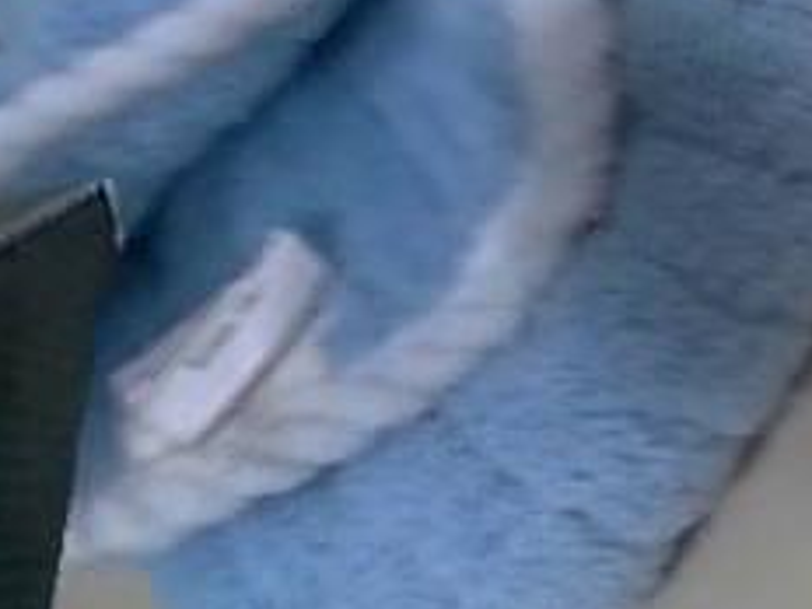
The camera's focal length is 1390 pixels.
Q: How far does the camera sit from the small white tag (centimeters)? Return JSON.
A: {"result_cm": 13.5}
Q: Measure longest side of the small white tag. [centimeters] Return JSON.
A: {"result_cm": 2.7}
